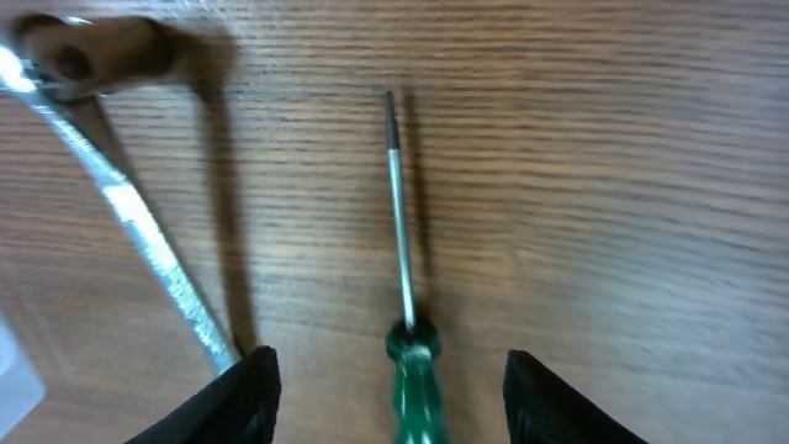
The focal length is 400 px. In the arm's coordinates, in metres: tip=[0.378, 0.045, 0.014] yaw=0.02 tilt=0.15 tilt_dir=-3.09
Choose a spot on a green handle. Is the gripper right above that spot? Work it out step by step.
Green handle: pixel (413, 382)
Going straight down, the gripper lands at: (402, 308)
Error right in the picture: about 0.005 m
Error up in the picture: about -0.021 m
Picture right, in the arm's axes = (cos(yaw), sin(yaw)) = (cos(0.02), sin(0.02)) = (1.000, 0.020)
Picture up, in the arm's axes = (-sin(yaw), cos(yaw)) = (-0.020, 1.000)
Move = error right * picture right + error up * picture up = 0.005 * (1.000, 0.020) + (-0.021) * (-0.020, 1.000) = (0.005, -0.021) m
Target = tip + move = (0.378, 0.045) + (0.005, -0.021) = (0.383, 0.024) m
Length of the move = sqrt(0.005^2 + (-0.021)^2) = 0.022 m
Lined up (within 0.02 m)? 0.022 >= 0.02, so no
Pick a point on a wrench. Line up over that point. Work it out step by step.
Wrench: pixel (136, 222)
Going straight down, the gripper lands at: (402, 308)
Error right in the picture: about -0.066 m
Error up in the picture: about 0.028 m
Picture right, in the arm's axes = (cos(yaw), sin(yaw)) = (cos(0.02), sin(0.02)) = (1.000, 0.020)
Picture up, in the arm's axes = (-sin(yaw), cos(yaw)) = (-0.020, 1.000)
Move = error right * picture right + error up * picture up = -0.066 * (1.000, 0.020) + 0.028 * (-0.020, 1.000) = (-0.067, 0.027) m
Target = tip + move = (0.378, 0.045) + (-0.067, 0.027) = (0.311, 0.072) m
Length of the move = sqrt((-0.067)^2 + 0.027^2) = 0.072 m
Lined up already (within 0.02 m)? 0.072 >= 0.02, so no
